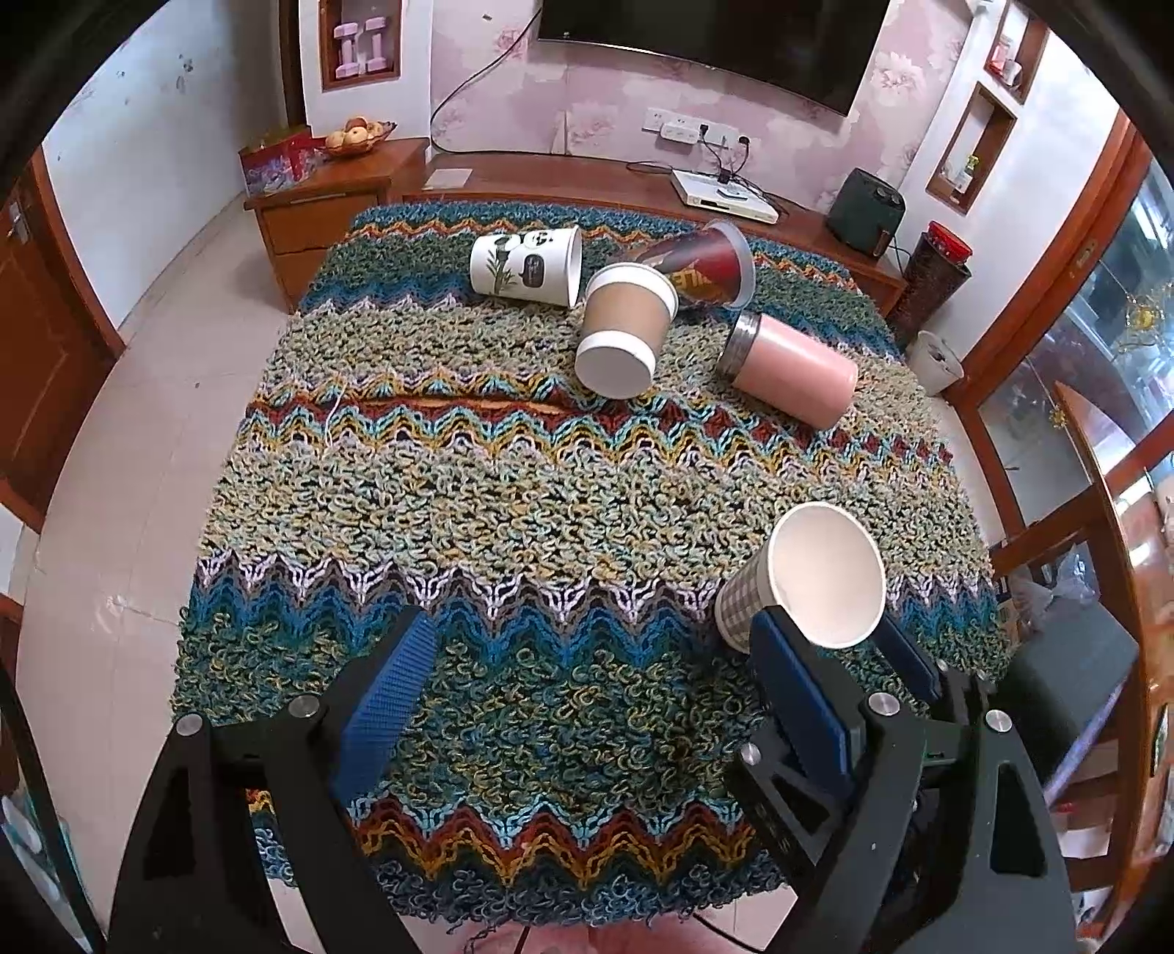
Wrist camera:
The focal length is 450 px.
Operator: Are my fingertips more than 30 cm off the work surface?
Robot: no
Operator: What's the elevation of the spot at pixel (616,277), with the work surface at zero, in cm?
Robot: 6.5
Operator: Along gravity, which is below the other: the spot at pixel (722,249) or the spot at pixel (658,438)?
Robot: spot at pixel (658,438)
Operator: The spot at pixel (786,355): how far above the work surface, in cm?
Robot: 5.5
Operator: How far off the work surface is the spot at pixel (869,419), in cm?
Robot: 0.0
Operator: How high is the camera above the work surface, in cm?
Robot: 25.1
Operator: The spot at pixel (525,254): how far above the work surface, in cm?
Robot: 5.3
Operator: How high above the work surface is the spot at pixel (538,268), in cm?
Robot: 4.7
